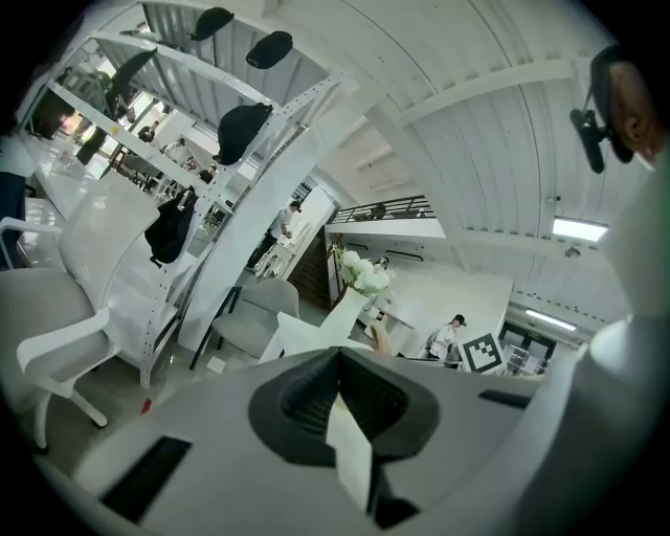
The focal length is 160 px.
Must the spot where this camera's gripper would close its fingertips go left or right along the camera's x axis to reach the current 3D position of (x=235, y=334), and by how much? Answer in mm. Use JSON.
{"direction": "left", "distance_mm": 571}

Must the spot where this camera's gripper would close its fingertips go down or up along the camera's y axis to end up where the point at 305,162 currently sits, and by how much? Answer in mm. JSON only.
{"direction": "up", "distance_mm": 782}

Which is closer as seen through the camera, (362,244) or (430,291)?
(430,291)

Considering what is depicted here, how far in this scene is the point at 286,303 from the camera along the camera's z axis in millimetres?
1142

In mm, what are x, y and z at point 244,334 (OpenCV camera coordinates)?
(-538, 386, 825)

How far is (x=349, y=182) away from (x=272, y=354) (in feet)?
21.945

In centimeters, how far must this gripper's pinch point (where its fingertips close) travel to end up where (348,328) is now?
38.2

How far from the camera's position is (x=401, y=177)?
189.84 inches

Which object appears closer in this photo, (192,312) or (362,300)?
(362,300)

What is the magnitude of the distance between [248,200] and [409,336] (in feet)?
12.120

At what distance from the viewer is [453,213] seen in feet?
6.511

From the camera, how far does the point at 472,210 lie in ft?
5.799

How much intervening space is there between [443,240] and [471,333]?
1.836m

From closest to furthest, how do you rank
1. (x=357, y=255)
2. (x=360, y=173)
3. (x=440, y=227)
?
(x=357, y=255) → (x=440, y=227) → (x=360, y=173)

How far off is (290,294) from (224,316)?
1.609 ft

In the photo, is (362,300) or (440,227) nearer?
(362,300)

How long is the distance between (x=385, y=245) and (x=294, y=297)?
385.3 cm

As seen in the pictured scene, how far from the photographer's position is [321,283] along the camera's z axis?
13.512 feet

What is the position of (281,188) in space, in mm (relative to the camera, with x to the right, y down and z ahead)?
(-348, -520, 921)

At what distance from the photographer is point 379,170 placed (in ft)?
16.909

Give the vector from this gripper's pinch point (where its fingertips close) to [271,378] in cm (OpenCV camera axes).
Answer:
(-3.8, -0.1, -4.6)

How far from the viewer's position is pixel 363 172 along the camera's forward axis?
571.4 centimetres

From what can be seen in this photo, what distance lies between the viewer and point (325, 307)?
12.262ft

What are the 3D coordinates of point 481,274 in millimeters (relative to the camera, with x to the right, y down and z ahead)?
(3035, 107, 2598)

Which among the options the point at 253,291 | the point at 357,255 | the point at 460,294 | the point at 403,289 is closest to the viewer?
the point at 357,255

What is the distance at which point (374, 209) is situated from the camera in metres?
4.765

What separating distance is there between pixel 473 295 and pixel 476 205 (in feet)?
6.144
